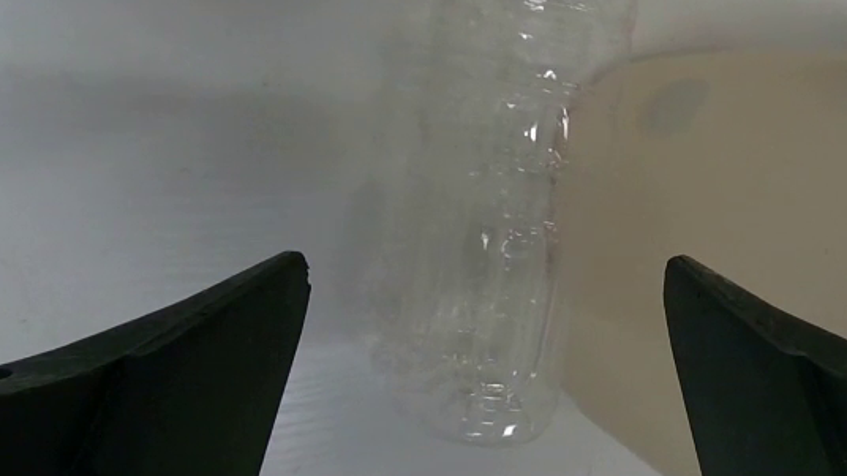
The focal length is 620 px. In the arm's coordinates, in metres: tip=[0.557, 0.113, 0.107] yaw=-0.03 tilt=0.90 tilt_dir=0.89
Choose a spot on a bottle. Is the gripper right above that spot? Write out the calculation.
Bottle: at (536, 3)
Spot straight below the gripper: (342, 203)
Error right in the picture ≈ 0.086 m
Error up in the picture ≈ 0.073 m
Picture right, in the arm's axes = (cos(yaw), sin(yaw)) = (cos(-0.03), sin(-0.03)) = (1.000, -0.030)
Picture up, in the arm's axes = (-sin(yaw), cos(yaw)) = (0.030, 1.000)
Move = error right * picture right + error up * picture up = 0.086 * (1.000, -0.030) + 0.073 * (0.030, 1.000) = (0.088, 0.070) m
New position = tip + move = (0.557, 0.113) + (0.088, 0.070) = (0.645, 0.183) m
Length of the move = sqrt(0.088^2 + 0.070^2) = 0.112 m
Lined up (within 0.02 m)? 0.112 >= 0.02, so no
